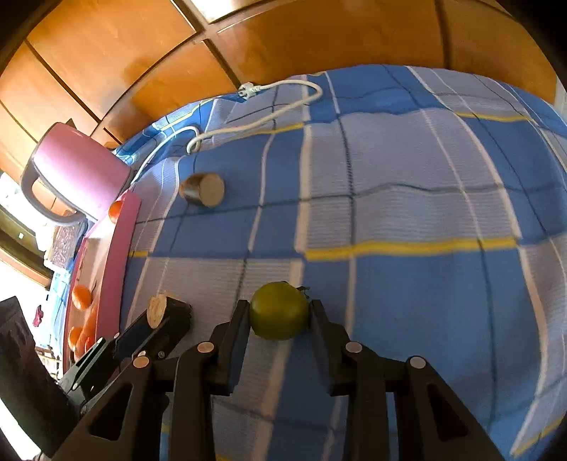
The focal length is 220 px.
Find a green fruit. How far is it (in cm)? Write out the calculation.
Pixel: (278, 306)
Opposite edges: (279, 281), (279, 340)
Size in pixels = 340 - 281 = 59 px
Real size: about 3.1 cm
Depth = focal length * real size / size in pixels = 220 * 3.1 / 59 = 11.6 cm
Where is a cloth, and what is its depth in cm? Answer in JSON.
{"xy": [410, 195], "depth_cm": 13.0}
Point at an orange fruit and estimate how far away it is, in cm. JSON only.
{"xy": [115, 209], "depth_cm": 25.1}
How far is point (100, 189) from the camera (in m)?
0.300
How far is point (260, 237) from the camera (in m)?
0.167
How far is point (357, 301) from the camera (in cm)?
11.6
